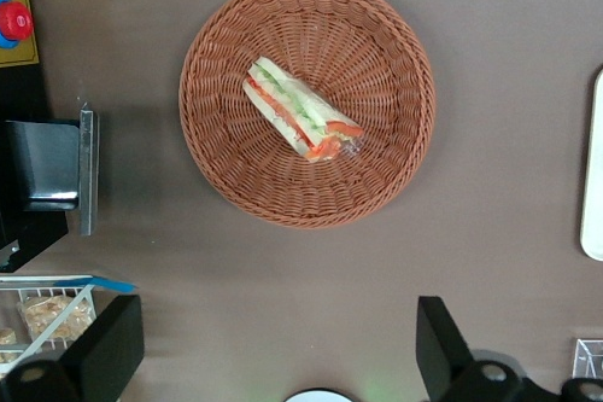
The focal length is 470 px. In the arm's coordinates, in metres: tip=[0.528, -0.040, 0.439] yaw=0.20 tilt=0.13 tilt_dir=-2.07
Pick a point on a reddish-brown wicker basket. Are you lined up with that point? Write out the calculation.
Reddish-brown wicker basket: at (327, 29)
Going straight down, the gripper lands at: (331, 120)
Gap right in the picture: about -0.009 m
Gap up in the picture: about 0.088 m
Picture right, in the arm's axes = (cos(yaw), sin(yaw)) = (cos(0.20), sin(0.20)) = (0.980, 0.199)
Picture up, in the arm's axes = (-sin(yaw), cos(yaw)) = (-0.199, 0.980)
Move = gap right * picture right + gap up * picture up = -0.009 * (0.980, 0.199) + 0.088 * (-0.199, 0.980) = (-0.026, 0.084) m
Goal = tip + move = (0.528, -0.040) + (-0.026, 0.084) = (0.502, 0.044) m
Distance to move = sqrt((-0.026)^2 + 0.084^2) = 0.088 m
Lined up (within 0.02 m)? 0.088 >= 0.02, so no
